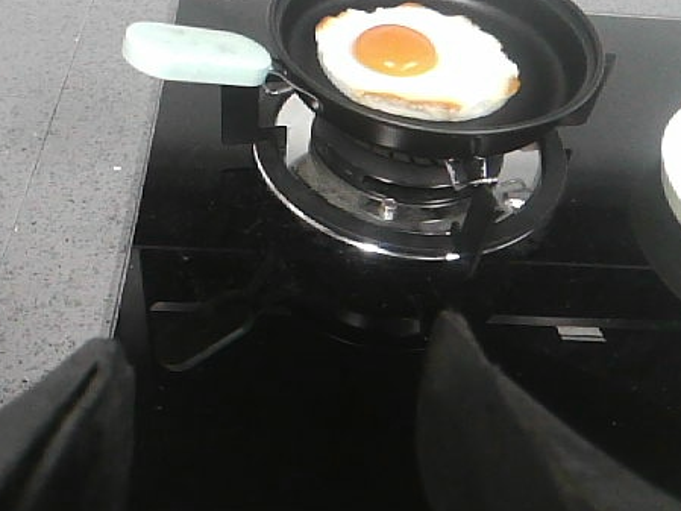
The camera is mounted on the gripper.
From the viewpoint of this photo, pixel (322, 112) is 344 millimetres away.
When pixel (314, 258) and pixel (469, 390) are compared by camera distance, the farther is pixel (314, 258).
Of pixel (34, 20) and pixel (290, 47), the one sitting further away is pixel (34, 20).
The actual distance between pixel (38, 216) and pixel (34, 20) is close to 193 millimetres.
The segment joining pixel (290, 47) and pixel (469, 390) has a length of 294 millimetres.
